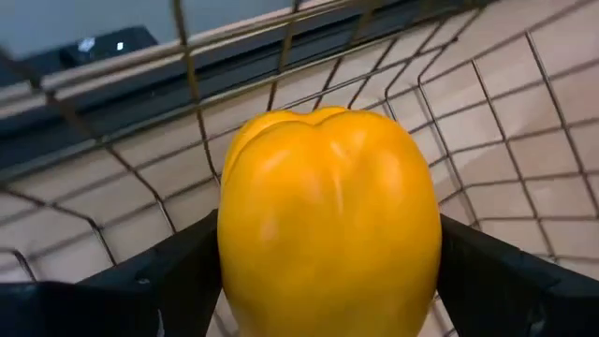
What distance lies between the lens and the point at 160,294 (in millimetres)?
62

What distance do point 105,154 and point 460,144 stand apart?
0.695 ft

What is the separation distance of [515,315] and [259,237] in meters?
0.063

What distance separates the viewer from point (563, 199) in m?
0.228

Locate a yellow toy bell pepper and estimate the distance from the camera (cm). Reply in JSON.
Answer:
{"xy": [327, 220], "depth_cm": 8.5}

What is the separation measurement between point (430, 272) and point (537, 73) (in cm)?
22.9

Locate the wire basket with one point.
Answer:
[506,140]

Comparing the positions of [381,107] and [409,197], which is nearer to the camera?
[409,197]

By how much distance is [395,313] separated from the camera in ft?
0.286

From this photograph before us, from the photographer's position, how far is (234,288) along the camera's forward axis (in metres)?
0.090

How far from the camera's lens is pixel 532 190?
220mm

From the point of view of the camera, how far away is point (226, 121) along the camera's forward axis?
0.160 m

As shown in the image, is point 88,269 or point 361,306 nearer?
point 361,306

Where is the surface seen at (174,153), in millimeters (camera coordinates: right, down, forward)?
(-64, -9, 151)

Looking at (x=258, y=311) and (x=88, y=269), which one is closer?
(x=258, y=311)

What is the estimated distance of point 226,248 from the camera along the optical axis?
0.090 meters

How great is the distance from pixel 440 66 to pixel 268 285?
0.188 metres

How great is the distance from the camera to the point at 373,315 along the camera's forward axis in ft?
0.286

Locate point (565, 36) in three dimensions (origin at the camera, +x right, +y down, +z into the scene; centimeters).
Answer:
(21.4, -11.0, 24.3)
